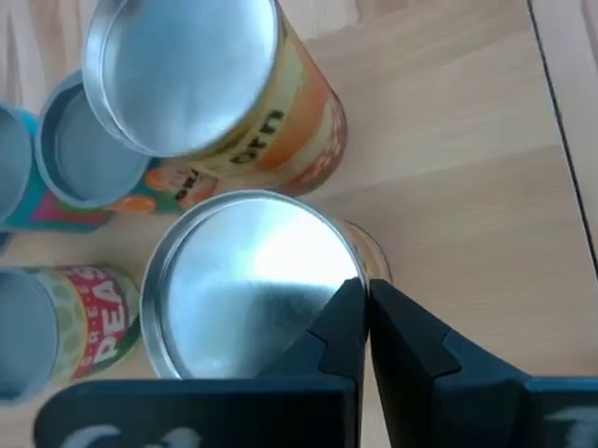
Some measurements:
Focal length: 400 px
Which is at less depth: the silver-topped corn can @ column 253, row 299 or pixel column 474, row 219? the silver-topped corn can @ column 253, row 299
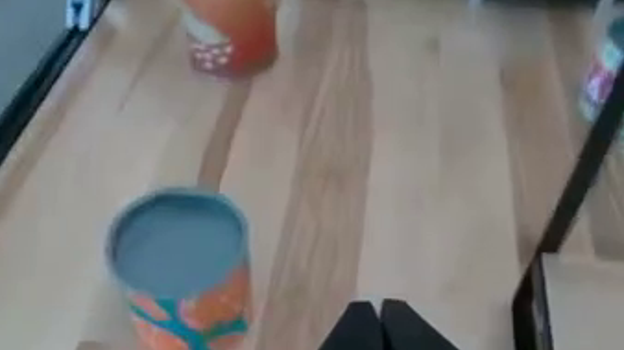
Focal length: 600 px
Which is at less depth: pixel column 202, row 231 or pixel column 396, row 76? pixel column 202, row 231
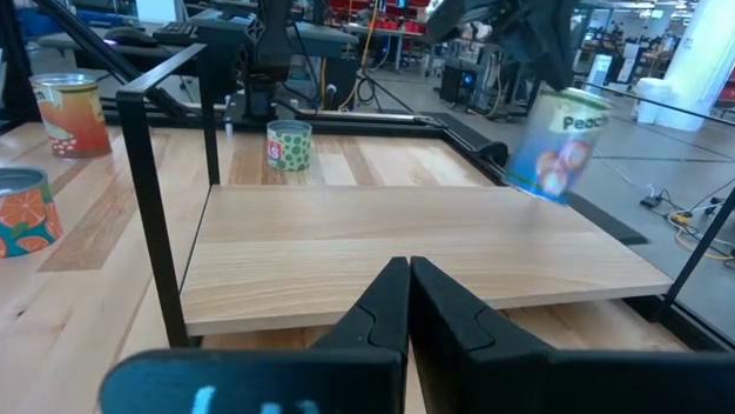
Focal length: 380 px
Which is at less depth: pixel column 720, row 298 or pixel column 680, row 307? pixel column 680, row 307
